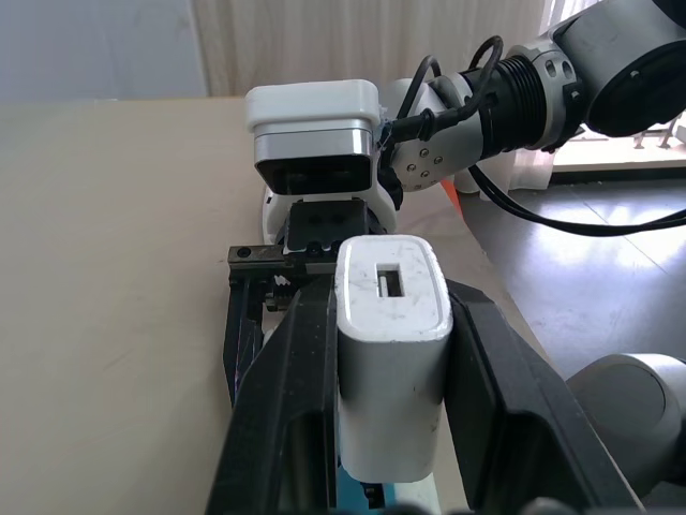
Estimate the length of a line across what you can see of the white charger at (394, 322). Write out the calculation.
True size ~ 5.7 cm
Edges: (392, 235), (398, 482)
Size in the image = sqrt((398 - 392)**2 + (482 - 235)**2) = 247 px
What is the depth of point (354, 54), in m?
1.25
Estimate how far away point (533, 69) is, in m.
0.25
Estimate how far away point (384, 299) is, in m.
0.08
